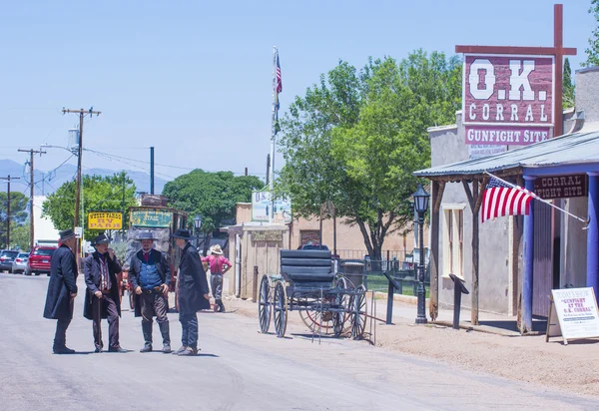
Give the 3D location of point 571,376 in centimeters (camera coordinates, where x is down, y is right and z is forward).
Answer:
(228, 362, 1295)

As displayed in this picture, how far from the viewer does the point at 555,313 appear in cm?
1608

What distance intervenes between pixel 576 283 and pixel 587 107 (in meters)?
3.62

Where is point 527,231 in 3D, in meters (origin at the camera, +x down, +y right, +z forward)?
(0.47, 4.05, 17.28)

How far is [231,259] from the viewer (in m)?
35.3

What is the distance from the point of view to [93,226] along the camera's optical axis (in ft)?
247

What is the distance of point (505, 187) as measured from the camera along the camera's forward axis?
56.1ft

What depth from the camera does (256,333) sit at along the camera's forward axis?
63.6 feet

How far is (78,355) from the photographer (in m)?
14.2

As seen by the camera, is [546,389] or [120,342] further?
[120,342]

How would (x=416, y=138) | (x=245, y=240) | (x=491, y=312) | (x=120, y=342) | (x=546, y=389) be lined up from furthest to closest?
(x=416, y=138) > (x=245, y=240) > (x=491, y=312) > (x=120, y=342) > (x=546, y=389)

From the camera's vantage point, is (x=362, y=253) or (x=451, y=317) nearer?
(x=451, y=317)

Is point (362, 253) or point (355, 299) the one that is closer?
point (355, 299)

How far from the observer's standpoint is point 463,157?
25.0m

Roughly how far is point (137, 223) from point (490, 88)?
21.9 metres

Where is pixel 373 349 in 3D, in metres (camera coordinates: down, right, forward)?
(2.49, 1.28, 16.77)

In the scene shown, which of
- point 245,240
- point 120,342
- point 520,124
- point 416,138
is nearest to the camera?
point 120,342

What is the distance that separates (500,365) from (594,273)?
2.85 m

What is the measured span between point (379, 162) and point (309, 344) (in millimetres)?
32074

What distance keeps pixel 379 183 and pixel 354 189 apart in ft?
18.3

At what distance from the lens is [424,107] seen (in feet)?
160

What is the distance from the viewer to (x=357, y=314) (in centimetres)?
1792

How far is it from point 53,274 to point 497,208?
295 inches
